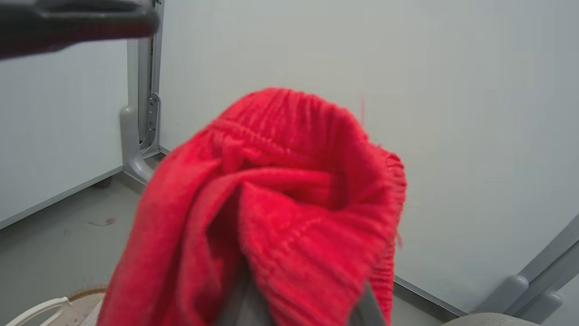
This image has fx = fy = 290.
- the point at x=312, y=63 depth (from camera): 58 cm
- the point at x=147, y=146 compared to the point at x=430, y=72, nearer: the point at x=430, y=72
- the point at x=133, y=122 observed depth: 69 cm
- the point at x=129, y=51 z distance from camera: 61 cm
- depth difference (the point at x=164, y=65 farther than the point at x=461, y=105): 23 cm
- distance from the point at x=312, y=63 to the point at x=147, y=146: 57 cm
